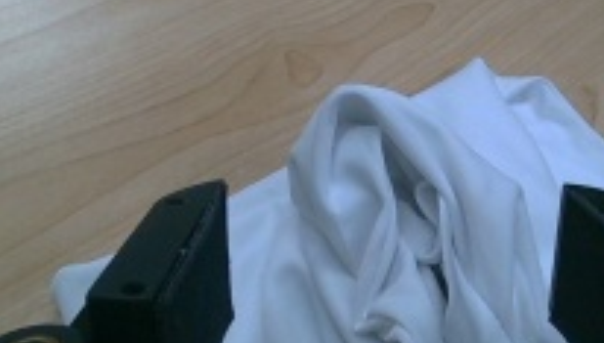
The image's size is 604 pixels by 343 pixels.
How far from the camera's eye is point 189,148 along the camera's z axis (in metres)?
0.176

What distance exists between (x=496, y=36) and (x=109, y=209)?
0.141 m

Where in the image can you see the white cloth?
[420,282]

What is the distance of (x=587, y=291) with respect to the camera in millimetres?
78

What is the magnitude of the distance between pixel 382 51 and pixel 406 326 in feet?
0.409

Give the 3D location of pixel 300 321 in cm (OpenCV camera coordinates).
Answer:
(0.0, 2.7, 11.3)

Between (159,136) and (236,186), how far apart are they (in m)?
0.026

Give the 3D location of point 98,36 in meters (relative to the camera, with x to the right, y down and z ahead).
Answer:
(-0.060, -0.040, 0.195)

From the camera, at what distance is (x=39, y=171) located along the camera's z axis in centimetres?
16.7

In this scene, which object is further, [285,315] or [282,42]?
[282,42]

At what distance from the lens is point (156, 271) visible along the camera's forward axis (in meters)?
0.075

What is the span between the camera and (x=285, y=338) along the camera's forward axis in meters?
0.110

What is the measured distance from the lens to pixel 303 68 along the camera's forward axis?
0.652ft

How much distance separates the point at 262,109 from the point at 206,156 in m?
0.023

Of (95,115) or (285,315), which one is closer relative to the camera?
(285,315)

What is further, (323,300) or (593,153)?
(593,153)

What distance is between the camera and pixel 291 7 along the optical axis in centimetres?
21.3

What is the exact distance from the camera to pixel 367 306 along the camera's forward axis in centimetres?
10.5
